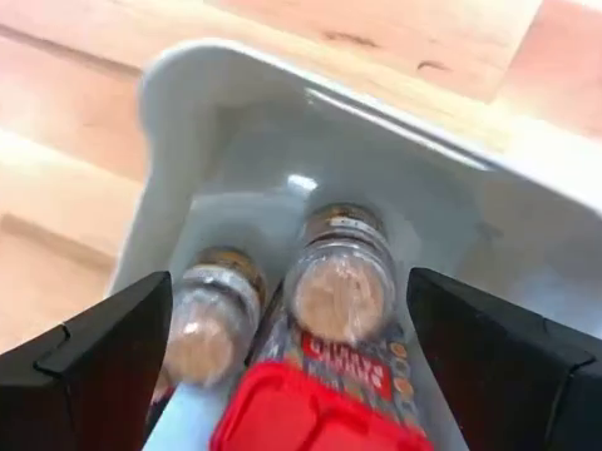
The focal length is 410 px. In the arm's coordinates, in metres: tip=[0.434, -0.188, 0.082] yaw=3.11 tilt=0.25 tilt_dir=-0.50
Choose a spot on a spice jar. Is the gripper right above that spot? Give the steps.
Spice jar: at (340, 279)
Spot straight below the gripper: (312, 255)
Error right in the image ≈ 0.010 m
Error up in the image ≈ -0.006 m
Image right, in the arm's axes = (cos(yaw), sin(yaw)) = (cos(3.11), sin(3.11)) = (-1.000, 0.032)
Image up, in the arm's axes = (-sin(yaw), cos(yaw)) = (-0.032, -1.000)
Move = error right × image right + error up × image up = 0.010 × (-1.000, 0.032) + (-0.006) × (-0.032, -1.000) = (-0.010, 0.006) m
New position = tip + move = (0.434, -0.188) + (-0.010, 0.006) = (0.424, -0.182) m
Distance to move = √((-0.010)² + 0.006²) = 0.012 m
Lined up (within 0.02 m)? 0.012 < 0.02, so yes
